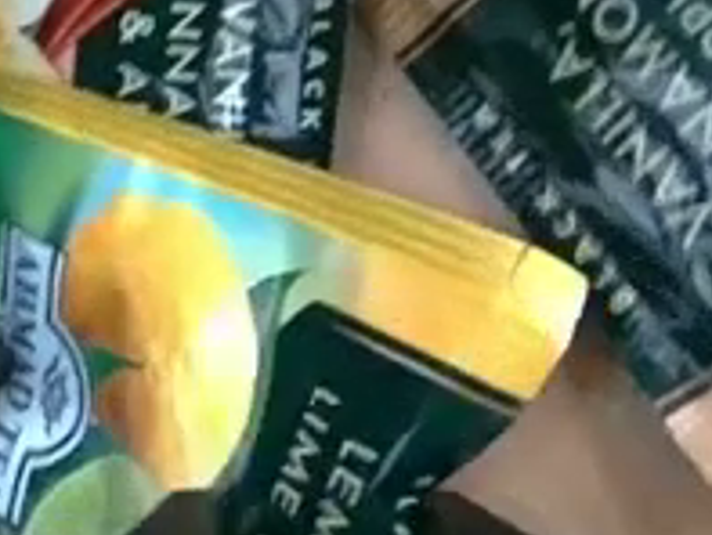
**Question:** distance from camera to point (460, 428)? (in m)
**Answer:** 0.11 m.

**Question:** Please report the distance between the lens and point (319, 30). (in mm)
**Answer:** 120 mm.

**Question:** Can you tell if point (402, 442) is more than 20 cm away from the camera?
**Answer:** No.

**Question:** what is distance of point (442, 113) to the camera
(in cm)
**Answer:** 12 cm.

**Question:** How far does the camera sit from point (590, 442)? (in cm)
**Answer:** 11 cm.

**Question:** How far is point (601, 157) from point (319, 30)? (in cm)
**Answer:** 3 cm.

